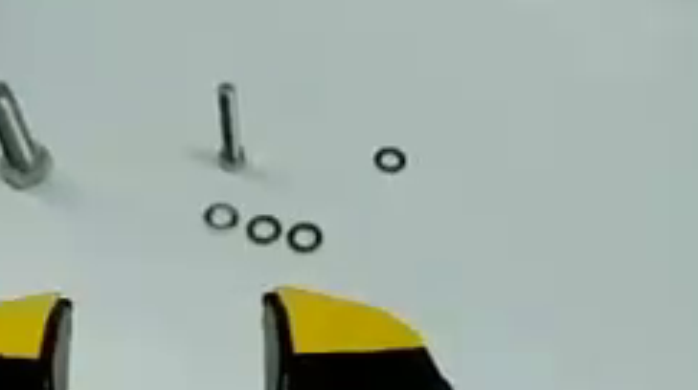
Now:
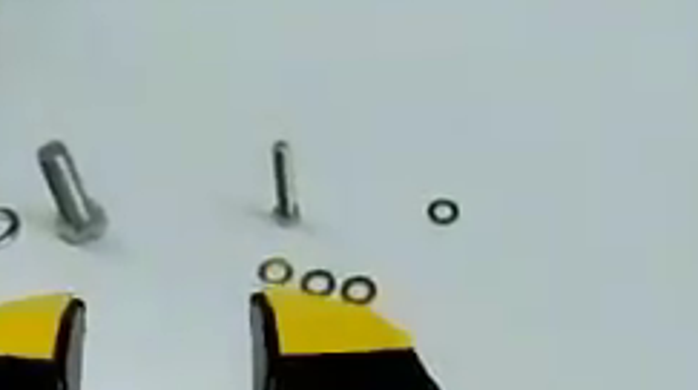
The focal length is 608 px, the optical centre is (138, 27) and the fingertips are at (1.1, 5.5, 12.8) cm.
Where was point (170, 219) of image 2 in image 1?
[117, 163]
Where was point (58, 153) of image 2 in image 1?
[2, 95]
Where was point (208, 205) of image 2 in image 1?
[154, 148]
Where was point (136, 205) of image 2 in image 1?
[81, 147]
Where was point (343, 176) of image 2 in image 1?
[290, 120]
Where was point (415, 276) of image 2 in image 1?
[360, 222]
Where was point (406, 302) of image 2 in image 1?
[354, 250]
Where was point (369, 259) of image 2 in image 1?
[314, 205]
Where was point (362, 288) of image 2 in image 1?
[308, 235]
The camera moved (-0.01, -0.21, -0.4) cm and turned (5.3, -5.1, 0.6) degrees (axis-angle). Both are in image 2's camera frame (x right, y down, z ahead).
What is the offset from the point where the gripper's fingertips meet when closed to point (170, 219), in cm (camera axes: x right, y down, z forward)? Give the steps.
Same point in image 1: (117, 163)
Lens distortion: small
With the camera's turn undone = (117, 163) rotated by (-5.3, 5.1, -0.6) degrees = (173, 224)
Parallax in y = 224 − 219 = 5 px, too small to triangulate
Depth by eye ≈ 36.1 cm
Right of the camera ≈ 2.0 cm
Down from the camera ≈ 11.9 cm
From the fingertips = (right, down, depth) − fingertips = (2.0, 11.9, 36.1) − (1.1, 5.5, 12.8) = (0.9, 6.4, 23.3) cm
Would closing now pinch that exact spot? no
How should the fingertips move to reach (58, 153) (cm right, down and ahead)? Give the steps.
Same point in image 1: (2, 95)
Lens distortion: small
With the camera's turn undone = (2, 95) rotated by (-5.3, 5.1, -0.6) degrees = (57, 152)
Parallax in x = 57 − 58 = -1 px, too small to triangulate
Depth by eye ≈ 33.9 cm
Right of the camera ≈ -4.5 cm
Down from the camera ≈ 7.2 cm
From the fingertips = (right, down, depth) − fingertips = (-4.5, 7.2, 33.9) − (1.1, 5.5, 12.8) = (-5.6, 1.7, 21.1) cm
Would closing now pinch that exact spot? no
